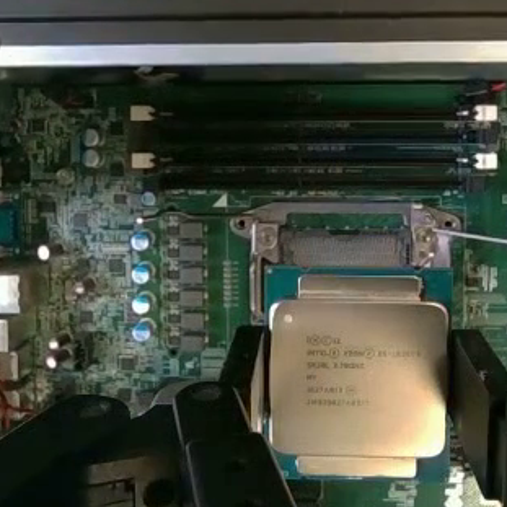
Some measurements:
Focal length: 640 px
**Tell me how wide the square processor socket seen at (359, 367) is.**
38 mm

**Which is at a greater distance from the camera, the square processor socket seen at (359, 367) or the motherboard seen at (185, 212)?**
The motherboard

